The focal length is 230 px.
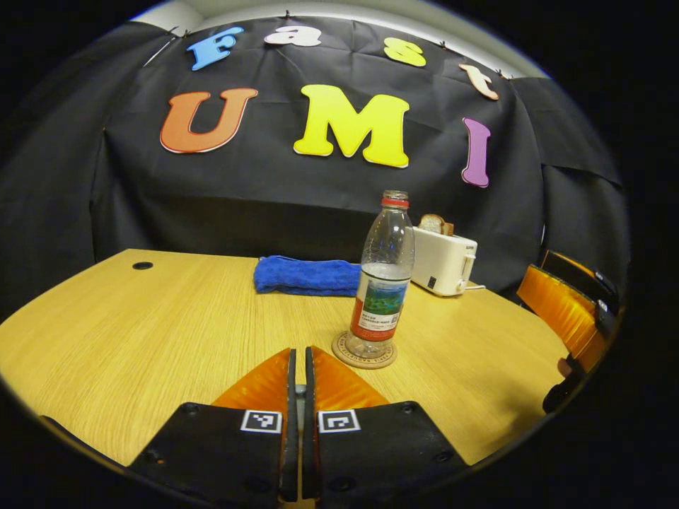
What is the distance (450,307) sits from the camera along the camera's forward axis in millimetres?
454

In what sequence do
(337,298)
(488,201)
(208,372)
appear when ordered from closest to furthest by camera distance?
(208,372), (337,298), (488,201)

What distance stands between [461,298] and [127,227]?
991mm

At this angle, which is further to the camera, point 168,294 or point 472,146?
point 472,146

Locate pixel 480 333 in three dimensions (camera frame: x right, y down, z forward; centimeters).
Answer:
(27.7, 16.4, 34.7)

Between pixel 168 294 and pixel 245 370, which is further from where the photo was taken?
pixel 168 294

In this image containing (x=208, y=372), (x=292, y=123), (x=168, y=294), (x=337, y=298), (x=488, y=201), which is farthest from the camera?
(x=488, y=201)

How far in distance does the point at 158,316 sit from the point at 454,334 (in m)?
0.474

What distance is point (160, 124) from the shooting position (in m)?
0.421

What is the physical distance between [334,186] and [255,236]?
0.265m

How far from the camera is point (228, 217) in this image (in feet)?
1.789

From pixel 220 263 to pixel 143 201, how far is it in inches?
13.45

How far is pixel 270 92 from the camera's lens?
50.9cm

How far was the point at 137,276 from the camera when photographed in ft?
1.077

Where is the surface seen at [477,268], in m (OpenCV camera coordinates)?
(0.508, 0.053, 0.713)

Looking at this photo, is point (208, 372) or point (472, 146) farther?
point (472, 146)

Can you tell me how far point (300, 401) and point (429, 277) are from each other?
50.8cm

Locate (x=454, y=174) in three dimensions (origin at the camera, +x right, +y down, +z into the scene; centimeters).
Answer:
(39.7, -30.0, 64.9)

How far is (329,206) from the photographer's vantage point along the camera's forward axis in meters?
0.597

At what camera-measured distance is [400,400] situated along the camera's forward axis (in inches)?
7.19

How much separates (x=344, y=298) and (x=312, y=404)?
14.26 inches

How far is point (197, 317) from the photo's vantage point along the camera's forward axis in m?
0.264

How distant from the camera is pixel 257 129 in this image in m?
0.521
